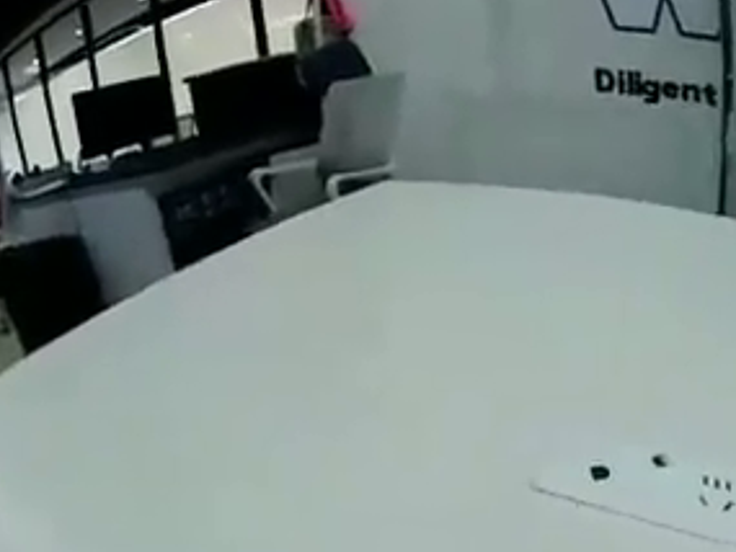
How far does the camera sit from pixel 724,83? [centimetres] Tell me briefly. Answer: From where the picture was taken, pixel 724,83 is about 183.0 centimetres away.
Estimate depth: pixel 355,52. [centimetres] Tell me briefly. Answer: From the viewpoint of this photo, pixel 355,52 is 227.9 centimetres away.
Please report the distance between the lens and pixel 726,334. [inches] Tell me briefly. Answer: The camera is separated from pixel 726,334 by 13.6 inches.
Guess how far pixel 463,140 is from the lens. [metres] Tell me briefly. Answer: Pixel 463,140 sits 0.944 metres from the camera.
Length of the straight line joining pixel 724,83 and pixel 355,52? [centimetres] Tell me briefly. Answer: The straight-line distance between pixel 724,83 and pixel 355,52 is 157.1 centimetres.
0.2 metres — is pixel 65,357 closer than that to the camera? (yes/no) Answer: no
